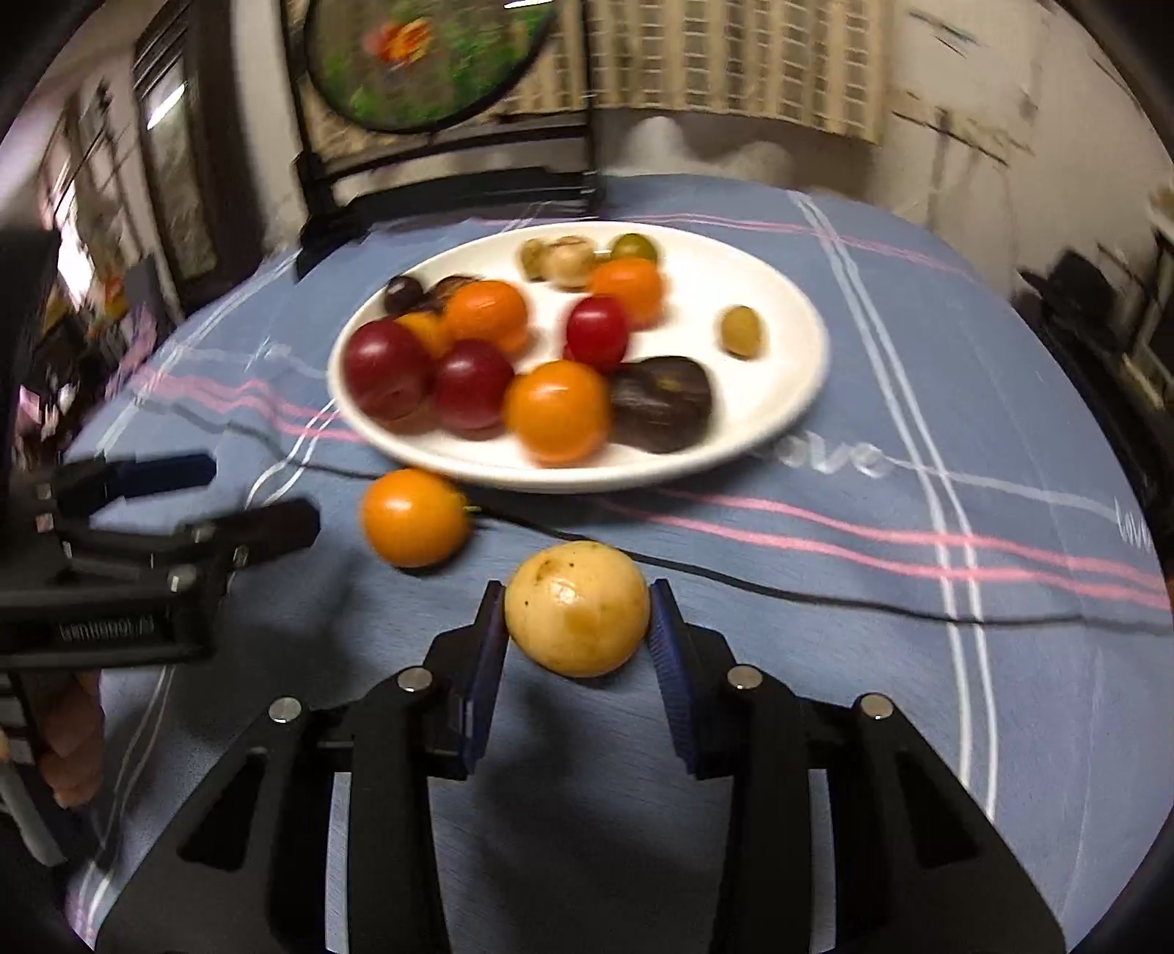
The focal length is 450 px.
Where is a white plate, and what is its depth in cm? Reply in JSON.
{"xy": [748, 382], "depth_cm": 19.9}
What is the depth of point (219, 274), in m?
1.053
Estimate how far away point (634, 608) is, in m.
0.105
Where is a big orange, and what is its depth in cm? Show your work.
Location: (556, 405)
Endpoints: (509, 429), (607, 396)
Size in pixels = sqrt((607 - 509)**2 + (429 - 396)**2) = 103 px
Physical size ~ 3.7 cm
Distance = focal length * physical size / size in pixels = 450 * 3.7 / 103 = 16.2 cm
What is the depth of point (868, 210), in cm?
39.0
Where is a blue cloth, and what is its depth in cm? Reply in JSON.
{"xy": [947, 475], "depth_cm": 15.2}
